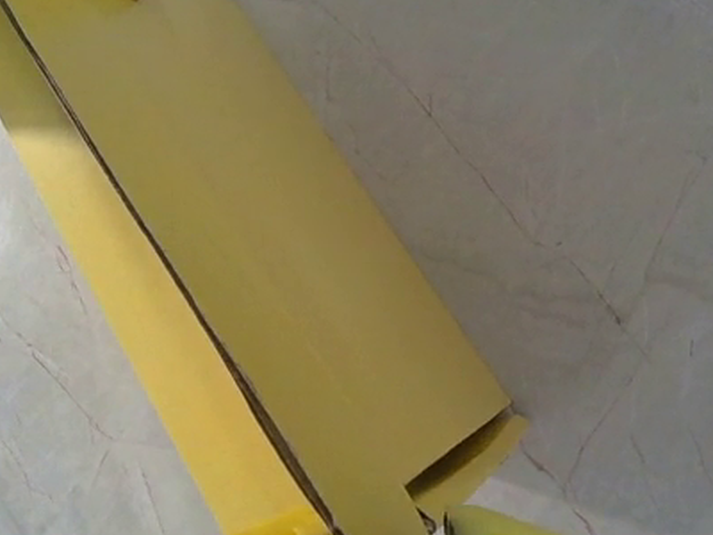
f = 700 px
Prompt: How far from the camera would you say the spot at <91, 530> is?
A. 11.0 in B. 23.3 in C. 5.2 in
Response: A

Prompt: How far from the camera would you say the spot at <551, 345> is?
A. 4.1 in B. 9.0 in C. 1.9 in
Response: B

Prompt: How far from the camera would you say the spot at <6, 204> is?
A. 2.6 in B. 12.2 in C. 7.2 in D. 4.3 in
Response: B

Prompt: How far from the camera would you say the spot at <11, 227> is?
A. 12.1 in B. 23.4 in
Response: A

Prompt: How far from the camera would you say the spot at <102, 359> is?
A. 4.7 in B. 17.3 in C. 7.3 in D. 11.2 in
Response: D

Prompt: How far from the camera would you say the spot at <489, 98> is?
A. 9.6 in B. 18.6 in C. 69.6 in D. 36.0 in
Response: A

